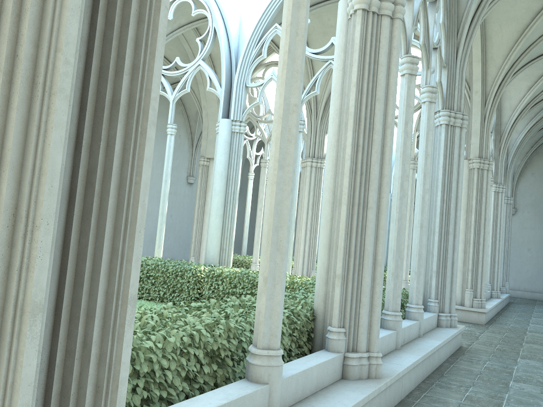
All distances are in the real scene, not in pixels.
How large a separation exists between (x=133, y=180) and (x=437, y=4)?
7.57 meters

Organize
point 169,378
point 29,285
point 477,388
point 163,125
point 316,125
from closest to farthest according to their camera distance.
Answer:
point 29,285 → point 169,378 → point 477,388 → point 316,125 → point 163,125

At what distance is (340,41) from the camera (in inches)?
208

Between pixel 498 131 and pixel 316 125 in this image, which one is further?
pixel 498 131

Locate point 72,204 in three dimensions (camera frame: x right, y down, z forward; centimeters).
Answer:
(-72, 0, 189)

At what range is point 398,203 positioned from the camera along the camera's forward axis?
6.55 meters

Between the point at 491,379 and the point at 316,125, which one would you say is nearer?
the point at 491,379

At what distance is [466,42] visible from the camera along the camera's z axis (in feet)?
30.5

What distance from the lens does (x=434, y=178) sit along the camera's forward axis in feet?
30.0

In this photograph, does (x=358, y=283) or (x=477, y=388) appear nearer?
(x=358, y=283)

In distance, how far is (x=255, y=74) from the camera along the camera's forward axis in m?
16.9

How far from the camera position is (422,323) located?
7587mm

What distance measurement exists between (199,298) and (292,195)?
703 cm

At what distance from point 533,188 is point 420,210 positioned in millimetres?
19217

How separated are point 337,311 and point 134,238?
3184 mm

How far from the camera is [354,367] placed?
4733 millimetres

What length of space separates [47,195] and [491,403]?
221 inches

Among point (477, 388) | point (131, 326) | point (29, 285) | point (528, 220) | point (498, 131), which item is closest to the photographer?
point (29, 285)

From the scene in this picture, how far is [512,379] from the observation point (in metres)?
6.99

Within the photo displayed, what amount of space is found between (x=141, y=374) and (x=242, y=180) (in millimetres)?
24442

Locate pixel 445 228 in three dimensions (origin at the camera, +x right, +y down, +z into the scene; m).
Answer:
(2.99, 0.43, 8.97)

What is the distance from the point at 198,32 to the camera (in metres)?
15.7

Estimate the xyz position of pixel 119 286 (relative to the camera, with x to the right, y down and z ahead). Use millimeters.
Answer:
(-556, 303, 1903)
